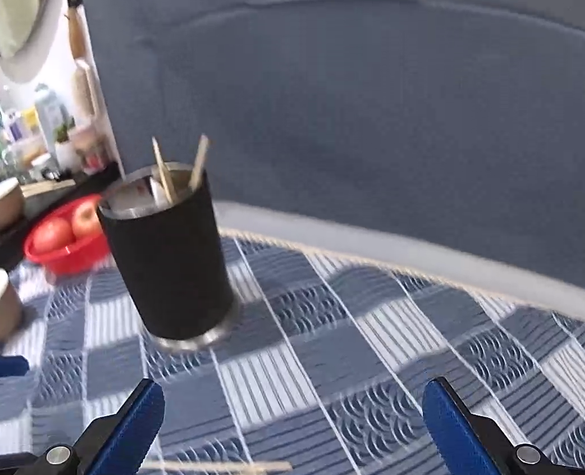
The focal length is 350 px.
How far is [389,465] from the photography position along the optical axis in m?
0.23

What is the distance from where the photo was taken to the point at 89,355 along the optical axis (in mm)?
335

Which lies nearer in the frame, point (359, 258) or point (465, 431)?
point (465, 431)

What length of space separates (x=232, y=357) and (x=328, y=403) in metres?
0.11

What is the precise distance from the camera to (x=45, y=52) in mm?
595

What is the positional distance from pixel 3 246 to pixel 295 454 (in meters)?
0.59

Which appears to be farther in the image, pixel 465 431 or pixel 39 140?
pixel 39 140

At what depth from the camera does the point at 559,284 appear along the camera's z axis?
0.37 m

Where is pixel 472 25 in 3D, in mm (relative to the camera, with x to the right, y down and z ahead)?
(181, -226, 280)

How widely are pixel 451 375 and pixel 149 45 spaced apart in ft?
2.01

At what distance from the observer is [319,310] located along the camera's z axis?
376 millimetres

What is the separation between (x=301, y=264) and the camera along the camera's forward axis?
0.45 m

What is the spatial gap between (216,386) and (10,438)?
248mm

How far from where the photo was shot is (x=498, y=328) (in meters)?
0.33

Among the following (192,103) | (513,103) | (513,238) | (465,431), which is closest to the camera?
(465,431)

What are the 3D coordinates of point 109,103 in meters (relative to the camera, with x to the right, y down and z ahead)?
(-0.354, -0.278, 0.593)

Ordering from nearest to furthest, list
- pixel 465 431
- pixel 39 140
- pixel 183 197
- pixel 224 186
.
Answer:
pixel 465 431 → pixel 183 197 → pixel 224 186 → pixel 39 140

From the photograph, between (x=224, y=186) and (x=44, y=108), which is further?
(x=44, y=108)

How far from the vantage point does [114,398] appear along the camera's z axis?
0.949ft

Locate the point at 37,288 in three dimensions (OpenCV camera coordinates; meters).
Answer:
(-0.399, 0.065, 0.443)

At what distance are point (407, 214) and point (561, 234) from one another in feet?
0.68

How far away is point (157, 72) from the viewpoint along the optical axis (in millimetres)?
502

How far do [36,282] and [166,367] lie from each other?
323mm
